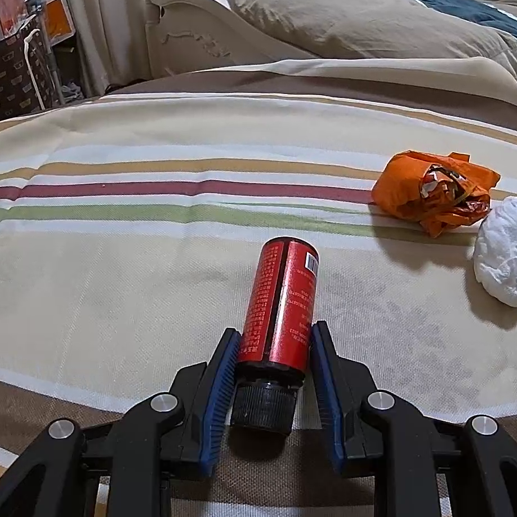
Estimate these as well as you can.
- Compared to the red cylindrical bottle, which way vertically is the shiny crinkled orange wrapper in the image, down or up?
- up
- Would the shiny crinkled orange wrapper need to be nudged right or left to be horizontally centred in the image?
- left
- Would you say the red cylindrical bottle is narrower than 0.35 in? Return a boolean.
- false
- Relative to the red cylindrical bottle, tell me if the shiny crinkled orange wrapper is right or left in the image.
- right
